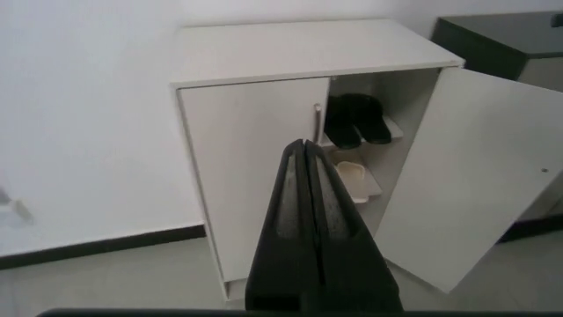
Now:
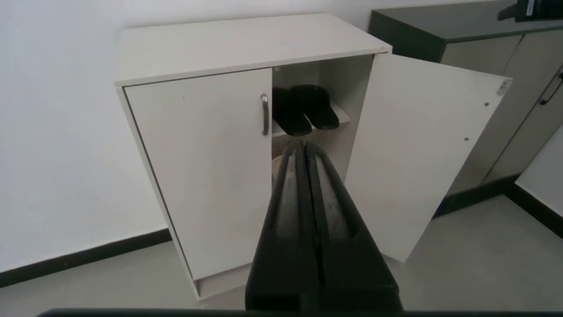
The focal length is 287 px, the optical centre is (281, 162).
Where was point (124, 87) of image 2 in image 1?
[179, 89]
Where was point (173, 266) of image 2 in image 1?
[205, 263]
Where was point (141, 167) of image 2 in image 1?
[184, 164]
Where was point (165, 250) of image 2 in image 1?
[200, 245]
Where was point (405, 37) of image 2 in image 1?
[479, 49]
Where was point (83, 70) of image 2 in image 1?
[141, 67]
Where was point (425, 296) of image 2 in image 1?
out of view
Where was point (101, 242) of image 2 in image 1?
[141, 231]
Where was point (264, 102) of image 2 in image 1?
[317, 112]
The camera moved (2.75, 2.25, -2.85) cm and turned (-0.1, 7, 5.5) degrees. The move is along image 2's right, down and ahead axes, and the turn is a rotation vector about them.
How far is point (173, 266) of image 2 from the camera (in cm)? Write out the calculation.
Same point in image 1: (205, 263)
Lens distortion: small
Corrected for the turn = (205, 263) rotated by (0.1, -7, -5.5) degrees = (177, 275)
Disparity in y = 275 - 266 = 9 px, too small to triangulate
Depth: about 111.0 cm
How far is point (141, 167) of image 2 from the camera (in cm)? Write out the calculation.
Same point in image 1: (184, 164)
Lens distortion: small
Corrected for the turn = (184, 164) rotated by (0.1, -7, -5.5) degrees = (144, 175)
Disparity in y = 175 - 167 = 8 px, too small to triangulate
Depth: about 92.2 cm
